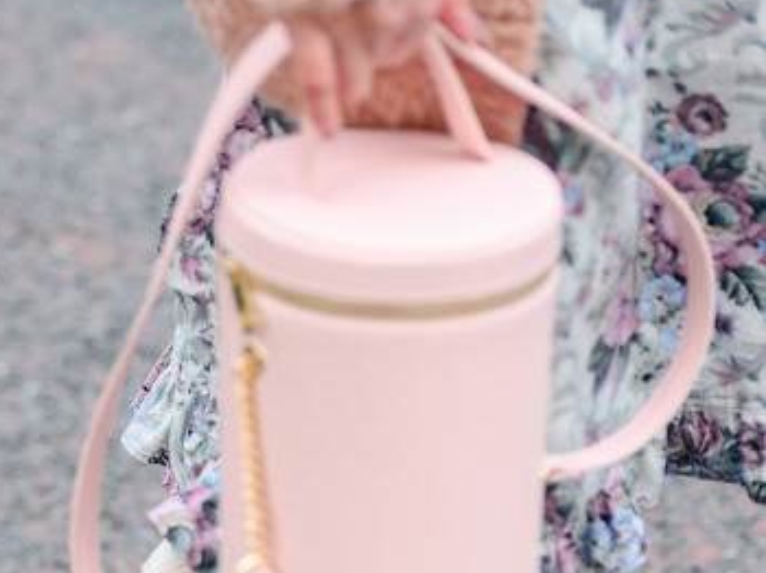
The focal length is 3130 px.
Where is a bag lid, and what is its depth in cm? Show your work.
Position in the image: (392, 217)
Edge pixels: (222, 208), (559, 226)
Size in pixels = sqrt((559 - 222)**2 + (226 - 208)**2) = 337 px
Real size ~ 14.5 cm
Depth = focal length * real size / size in pixels = 3130 * 14.5 / 337 = 134.7 cm
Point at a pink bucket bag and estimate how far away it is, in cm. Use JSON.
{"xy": [379, 403], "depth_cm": 134.1}
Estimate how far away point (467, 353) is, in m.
1.34
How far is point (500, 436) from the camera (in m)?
1.37
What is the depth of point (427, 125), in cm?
142.0
